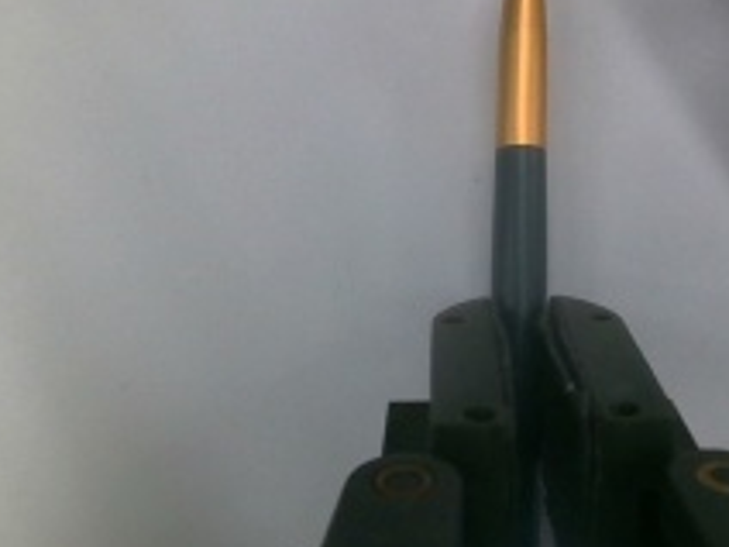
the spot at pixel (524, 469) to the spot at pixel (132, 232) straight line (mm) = 75
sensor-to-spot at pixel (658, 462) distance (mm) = 66
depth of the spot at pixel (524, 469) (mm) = 89
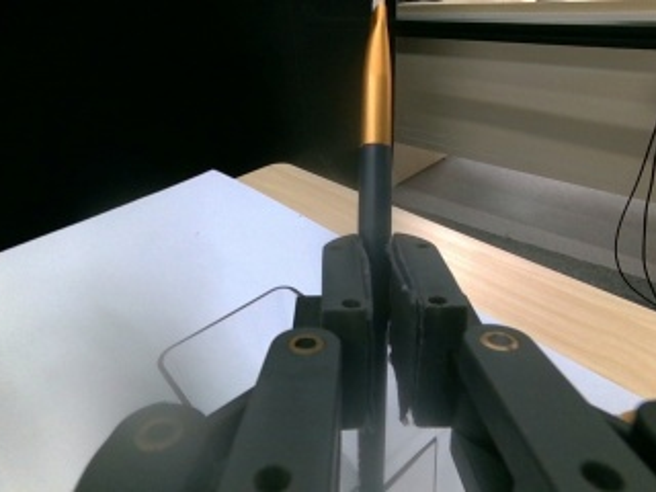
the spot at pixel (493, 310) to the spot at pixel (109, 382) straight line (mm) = 274
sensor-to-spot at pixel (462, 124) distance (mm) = 1486
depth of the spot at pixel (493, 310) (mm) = 334
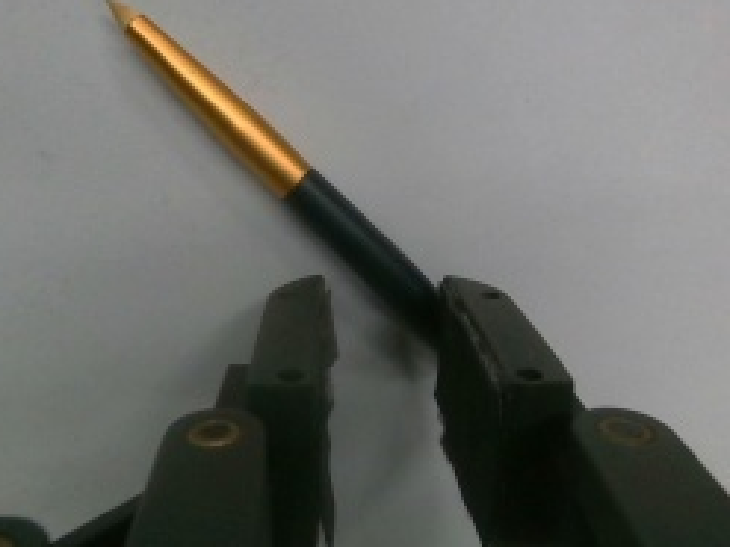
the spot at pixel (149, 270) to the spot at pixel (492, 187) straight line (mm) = 64
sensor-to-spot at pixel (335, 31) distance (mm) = 112
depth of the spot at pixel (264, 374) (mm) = 69
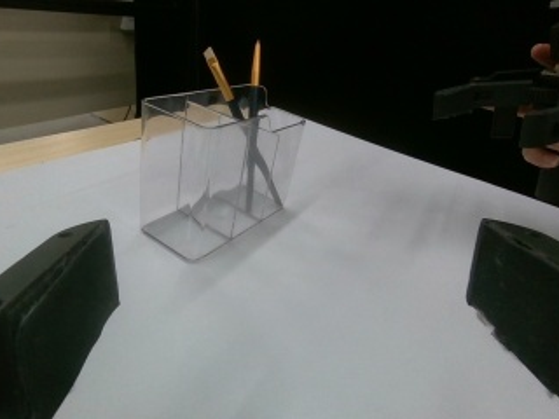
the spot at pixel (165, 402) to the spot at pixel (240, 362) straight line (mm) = 44
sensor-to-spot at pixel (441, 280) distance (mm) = 309
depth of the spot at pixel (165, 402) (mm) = 175
